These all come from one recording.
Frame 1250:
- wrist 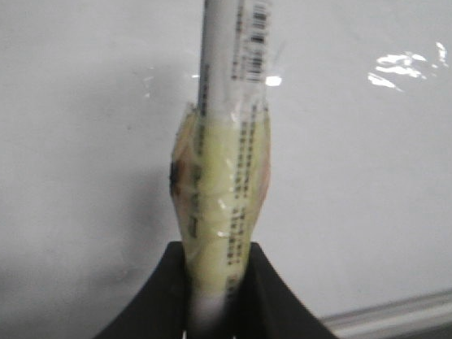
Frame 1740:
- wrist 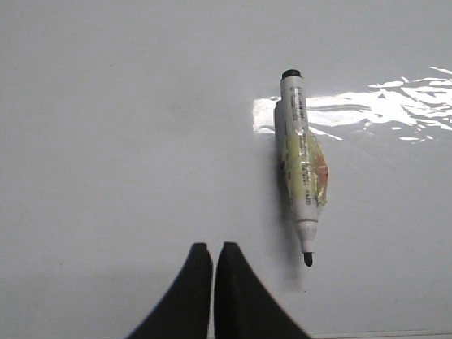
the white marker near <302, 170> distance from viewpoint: 10 inches
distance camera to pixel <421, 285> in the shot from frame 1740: 10 inches
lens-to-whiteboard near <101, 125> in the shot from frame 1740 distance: 11 inches
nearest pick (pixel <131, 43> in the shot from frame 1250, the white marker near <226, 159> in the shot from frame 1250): The white marker near <226, 159> in the shot from frame 1250
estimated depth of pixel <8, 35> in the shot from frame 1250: 5 inches
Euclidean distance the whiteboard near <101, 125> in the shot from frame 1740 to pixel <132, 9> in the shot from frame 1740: 4 inches
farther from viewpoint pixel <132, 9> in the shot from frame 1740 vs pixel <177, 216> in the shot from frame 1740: Pixel <132, 9> in the shot from frame 1740
